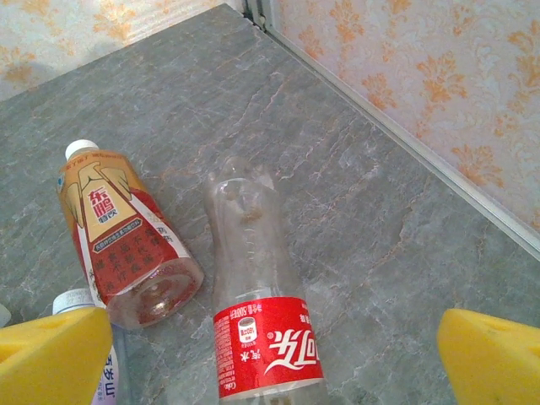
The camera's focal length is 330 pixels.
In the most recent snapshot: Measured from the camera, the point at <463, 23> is 26.4 centimetres away.
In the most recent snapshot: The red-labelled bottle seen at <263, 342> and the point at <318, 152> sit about 19.9 centimetres from each other.
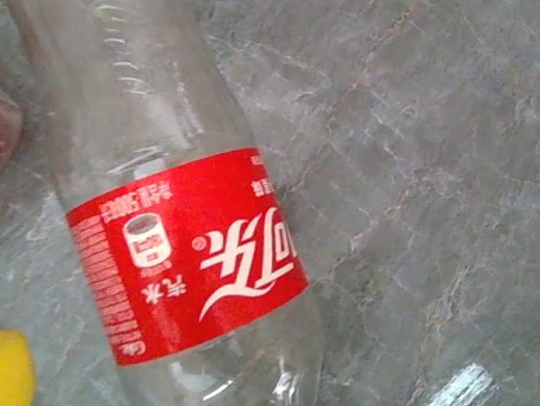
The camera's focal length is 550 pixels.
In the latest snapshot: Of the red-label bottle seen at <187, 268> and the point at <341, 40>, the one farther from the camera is the point at <341, 40>.
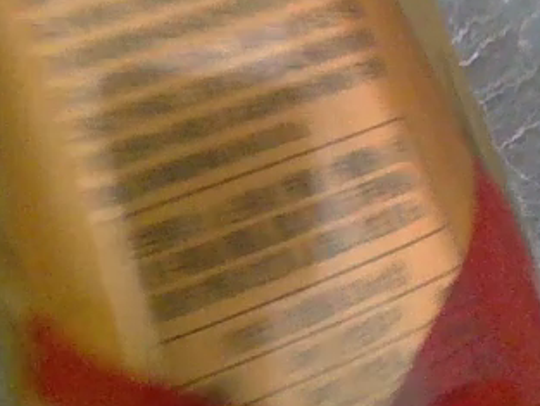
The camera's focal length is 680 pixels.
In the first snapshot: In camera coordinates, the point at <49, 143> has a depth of 38.2 centimetres.
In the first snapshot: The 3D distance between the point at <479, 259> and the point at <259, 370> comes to 18.7 centimetres.
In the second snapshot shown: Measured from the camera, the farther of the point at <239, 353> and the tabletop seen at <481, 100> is the tabletop seen at <481, 100>.
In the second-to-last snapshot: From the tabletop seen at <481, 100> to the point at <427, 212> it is 5.0 centimetres.
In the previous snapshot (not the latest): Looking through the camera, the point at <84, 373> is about 20.6 centimetres away.
